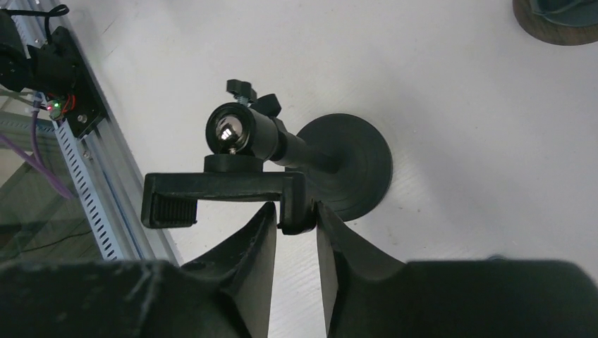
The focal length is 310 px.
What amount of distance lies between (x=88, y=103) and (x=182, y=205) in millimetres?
448

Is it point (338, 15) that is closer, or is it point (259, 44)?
point (338, 15)

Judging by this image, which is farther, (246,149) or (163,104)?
(163,104)

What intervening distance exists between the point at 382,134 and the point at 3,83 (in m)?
0.50

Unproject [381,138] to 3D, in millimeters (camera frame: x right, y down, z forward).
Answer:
(83, -34, 310)

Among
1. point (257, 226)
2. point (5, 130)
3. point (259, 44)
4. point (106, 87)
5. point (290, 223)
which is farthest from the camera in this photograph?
point (5, 130)

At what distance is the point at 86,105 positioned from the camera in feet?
1.56

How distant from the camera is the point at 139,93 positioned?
44.7 centimetres

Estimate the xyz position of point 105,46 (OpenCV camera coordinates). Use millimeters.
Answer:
(-311, -201, 484)

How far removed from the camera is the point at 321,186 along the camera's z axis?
1.060 ft

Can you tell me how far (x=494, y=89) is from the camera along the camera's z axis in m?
0.28

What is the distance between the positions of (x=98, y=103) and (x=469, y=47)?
1.676 feet

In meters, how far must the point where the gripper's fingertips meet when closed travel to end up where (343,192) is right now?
0.17

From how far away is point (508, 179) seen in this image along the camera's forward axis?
0.906 ft

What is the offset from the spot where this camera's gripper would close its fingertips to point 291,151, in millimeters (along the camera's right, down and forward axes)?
(-4, -32, 60)

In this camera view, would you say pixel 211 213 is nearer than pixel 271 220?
No

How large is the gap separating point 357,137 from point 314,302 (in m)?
0.19

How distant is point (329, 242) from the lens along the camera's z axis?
0.09 m

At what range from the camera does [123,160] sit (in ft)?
1.48

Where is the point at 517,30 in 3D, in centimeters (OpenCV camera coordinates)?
(20.4, -13.2, 28.2)

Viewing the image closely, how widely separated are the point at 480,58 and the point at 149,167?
1.389 ft

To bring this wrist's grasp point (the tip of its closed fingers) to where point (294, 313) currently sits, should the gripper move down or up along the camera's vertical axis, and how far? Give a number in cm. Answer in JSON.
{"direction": "down", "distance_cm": 14.1}

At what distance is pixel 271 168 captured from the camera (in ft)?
1.17

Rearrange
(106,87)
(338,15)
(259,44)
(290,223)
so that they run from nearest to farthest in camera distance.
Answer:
(290,223), (338,15), (259,44), (106,87)

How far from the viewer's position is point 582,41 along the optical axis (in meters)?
0.26

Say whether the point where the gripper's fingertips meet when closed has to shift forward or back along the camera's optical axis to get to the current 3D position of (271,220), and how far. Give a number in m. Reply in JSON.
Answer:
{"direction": "back", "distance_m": 0.028}

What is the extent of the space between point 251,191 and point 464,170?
23.7cm
